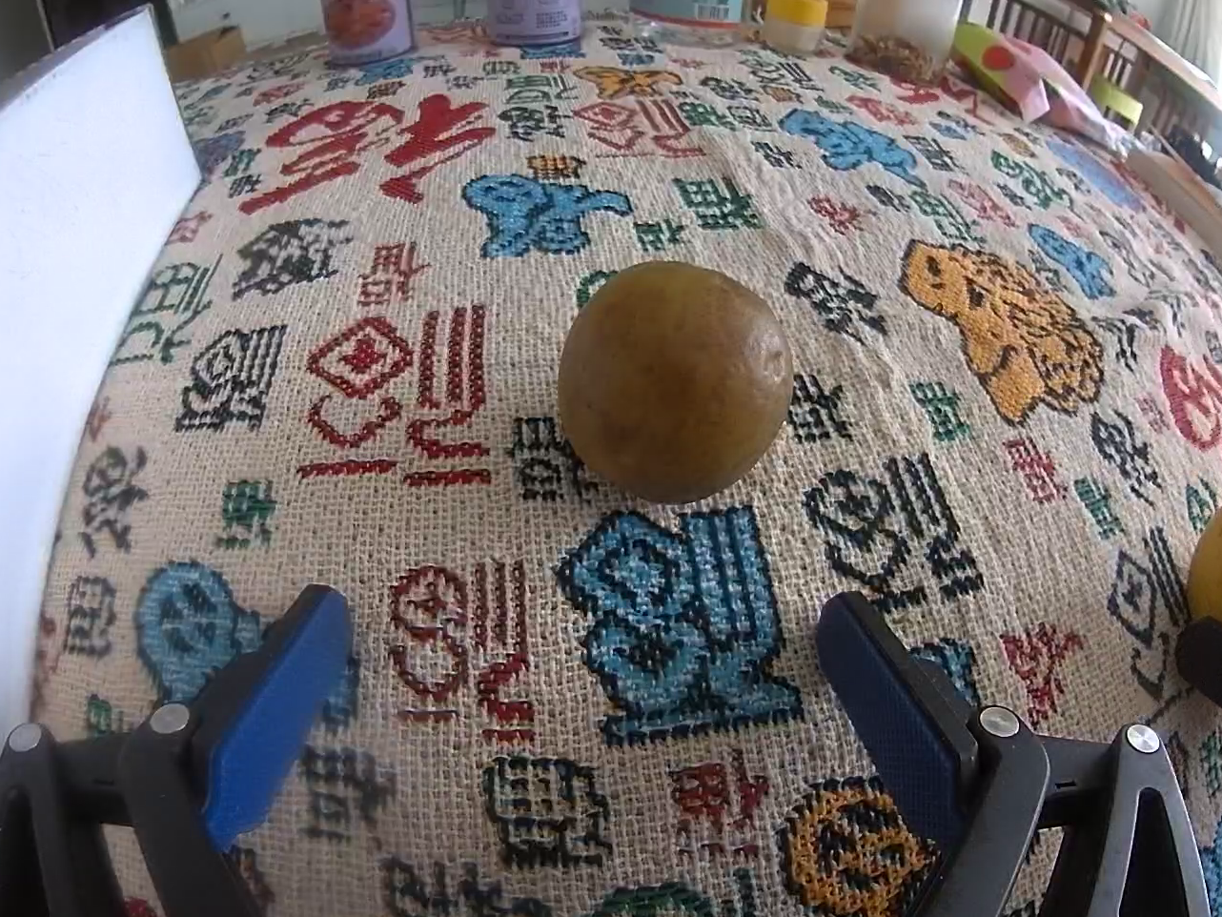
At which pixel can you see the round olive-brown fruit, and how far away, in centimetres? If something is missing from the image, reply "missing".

column 675, row 382, 10 cm

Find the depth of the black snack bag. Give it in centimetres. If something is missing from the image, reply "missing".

missing

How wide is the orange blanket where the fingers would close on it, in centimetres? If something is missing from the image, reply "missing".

missing

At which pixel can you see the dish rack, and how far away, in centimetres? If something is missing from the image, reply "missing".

missing

